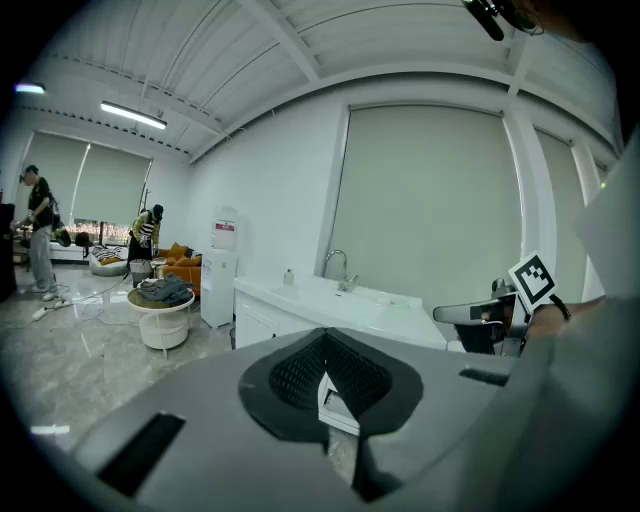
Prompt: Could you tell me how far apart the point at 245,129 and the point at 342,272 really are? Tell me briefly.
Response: Somewhere around 8.7 ft.

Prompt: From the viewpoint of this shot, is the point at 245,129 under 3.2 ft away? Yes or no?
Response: no

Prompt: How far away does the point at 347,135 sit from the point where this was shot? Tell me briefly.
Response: About 4.2 ft.

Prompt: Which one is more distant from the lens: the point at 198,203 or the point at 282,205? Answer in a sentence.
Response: It's the point at 198,203.

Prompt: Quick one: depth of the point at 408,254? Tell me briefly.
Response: 3.3 ft from the camera.

